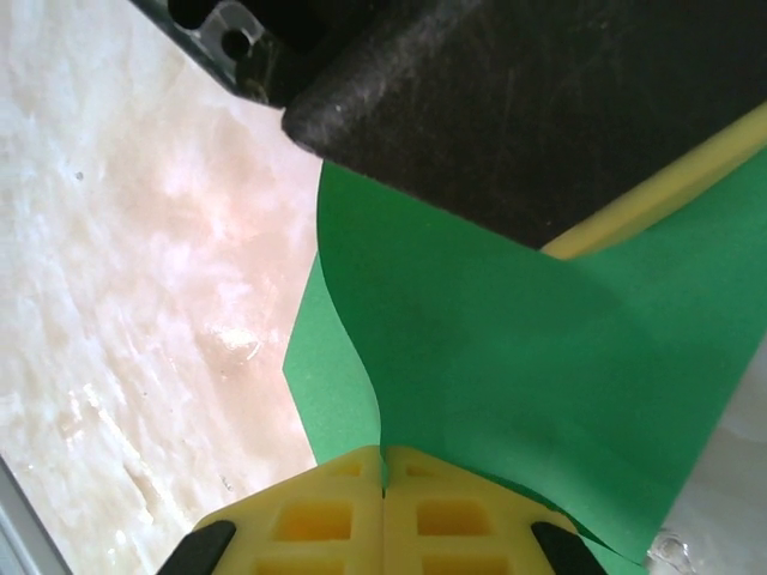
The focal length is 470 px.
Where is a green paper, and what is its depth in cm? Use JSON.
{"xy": [577, 382], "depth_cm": 9.9}
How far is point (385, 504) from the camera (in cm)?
6.8
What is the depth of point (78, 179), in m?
0.192
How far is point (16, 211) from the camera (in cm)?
22.1
